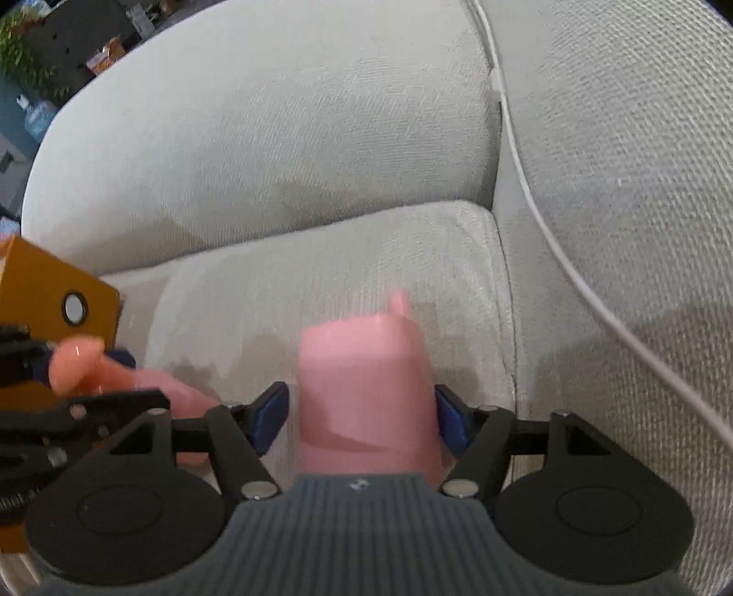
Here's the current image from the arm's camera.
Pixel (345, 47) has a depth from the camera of 15.4cm.
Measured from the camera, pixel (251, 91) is 16.5cm away.
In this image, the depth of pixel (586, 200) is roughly 10.3cm.
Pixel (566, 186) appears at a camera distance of 11.4cm.
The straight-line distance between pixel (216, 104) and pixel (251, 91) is 2.5cm.
